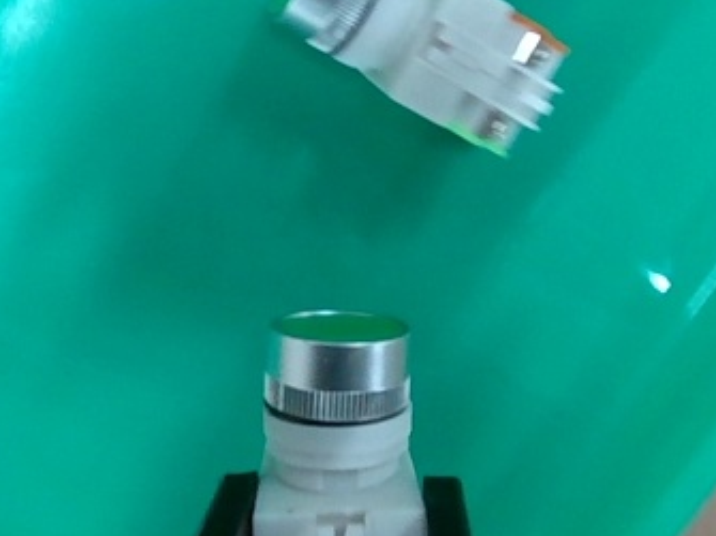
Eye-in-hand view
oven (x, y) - not in view
